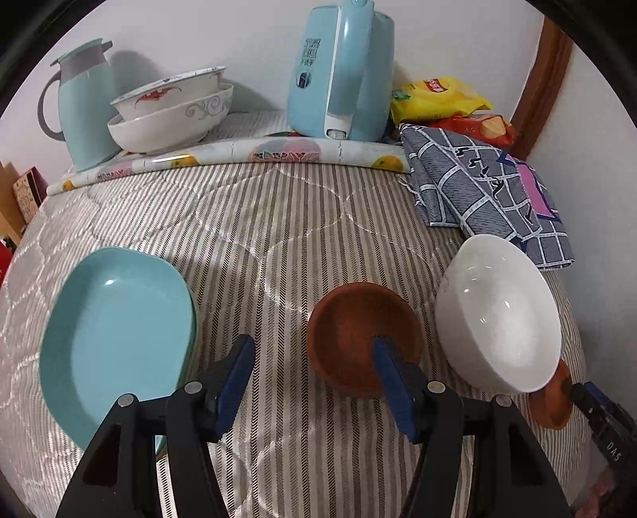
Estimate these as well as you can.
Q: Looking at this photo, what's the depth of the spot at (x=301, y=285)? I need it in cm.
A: Its depth is about 18.4 centimeters.
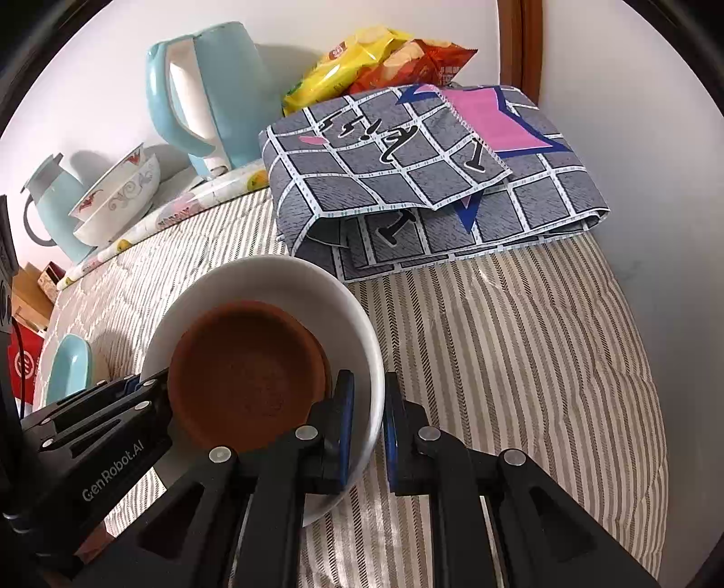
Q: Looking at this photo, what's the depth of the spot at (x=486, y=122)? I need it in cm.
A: Its depth is about 17.8 centimeters.
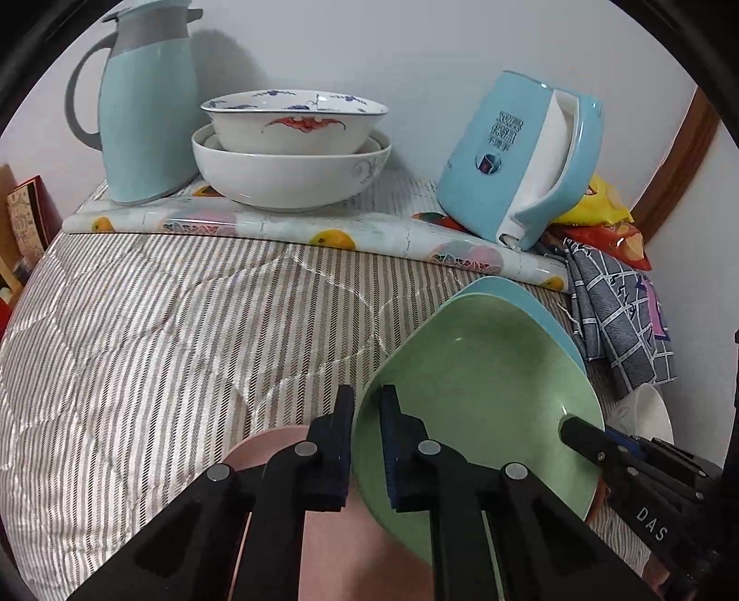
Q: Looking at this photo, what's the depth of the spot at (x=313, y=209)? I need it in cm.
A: Its depth is about 24.4 centimeters.
